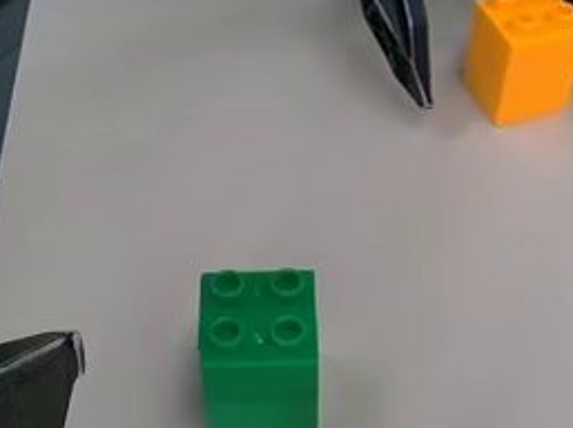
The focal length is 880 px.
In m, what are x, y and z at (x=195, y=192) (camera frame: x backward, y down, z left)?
(-0.309, -0.007, 0.031)

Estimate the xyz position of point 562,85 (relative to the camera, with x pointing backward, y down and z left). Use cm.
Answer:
(-32.2, -4.6, -10.1)

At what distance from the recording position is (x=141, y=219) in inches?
11.82

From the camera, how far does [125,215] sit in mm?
302

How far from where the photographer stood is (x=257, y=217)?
299mm

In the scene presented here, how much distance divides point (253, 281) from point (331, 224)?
0.228 feet

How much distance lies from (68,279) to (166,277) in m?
0.031

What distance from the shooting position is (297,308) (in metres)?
0.226

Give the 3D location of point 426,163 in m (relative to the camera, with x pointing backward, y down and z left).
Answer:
(-0.314, -0.017, -0.050)

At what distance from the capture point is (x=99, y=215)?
11.92 inches

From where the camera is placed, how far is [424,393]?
247 millimetres

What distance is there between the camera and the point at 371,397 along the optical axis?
24.8 centimetres

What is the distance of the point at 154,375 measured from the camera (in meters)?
0.256

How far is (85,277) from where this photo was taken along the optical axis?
0.283 meters
